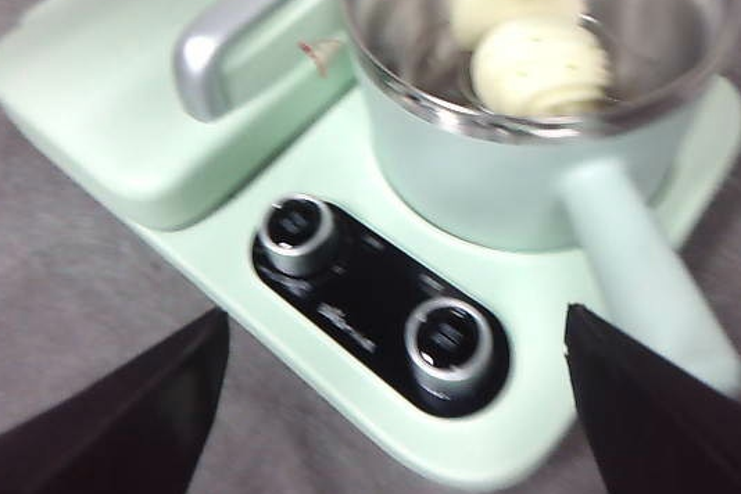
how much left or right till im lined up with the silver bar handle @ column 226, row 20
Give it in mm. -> 77 mm left
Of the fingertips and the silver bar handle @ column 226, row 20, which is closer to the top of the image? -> the silver bar handle @ column 226, row 20
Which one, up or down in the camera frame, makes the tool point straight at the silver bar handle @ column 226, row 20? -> up
